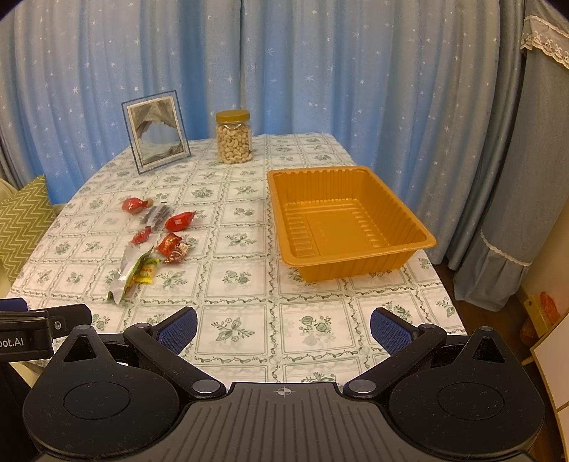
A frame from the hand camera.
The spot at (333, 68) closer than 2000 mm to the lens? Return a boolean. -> True
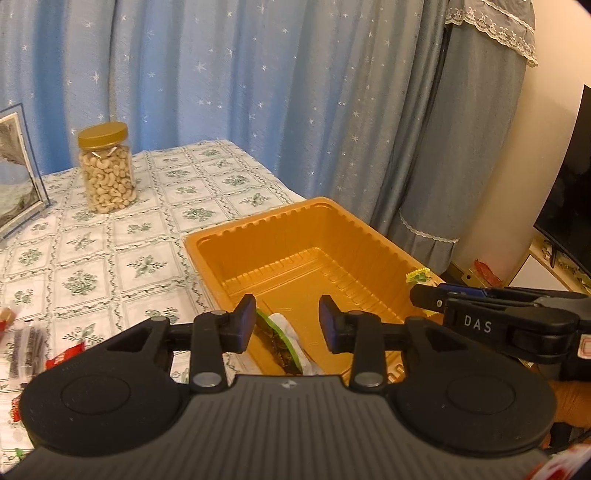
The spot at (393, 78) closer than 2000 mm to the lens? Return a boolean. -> True
